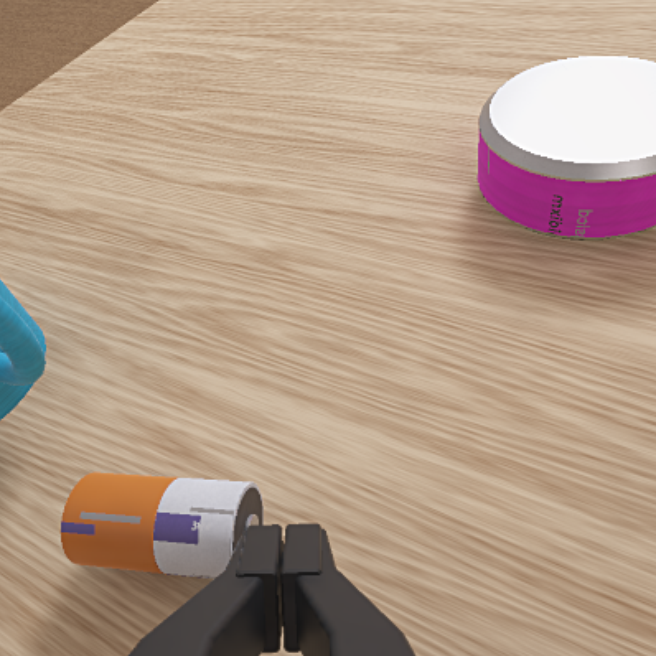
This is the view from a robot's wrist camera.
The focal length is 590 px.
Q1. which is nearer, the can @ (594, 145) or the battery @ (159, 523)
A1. It's the battery.

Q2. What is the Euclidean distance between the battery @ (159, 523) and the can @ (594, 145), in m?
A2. ~0.190 m

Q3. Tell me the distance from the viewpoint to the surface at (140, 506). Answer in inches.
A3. Estimated at 6.2 in.

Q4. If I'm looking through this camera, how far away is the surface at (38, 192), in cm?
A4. It's 32.4 cm away.

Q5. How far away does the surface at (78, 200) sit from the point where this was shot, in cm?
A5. 31.2 cm from the camera.

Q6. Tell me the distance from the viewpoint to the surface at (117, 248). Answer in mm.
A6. That's 278 mm.

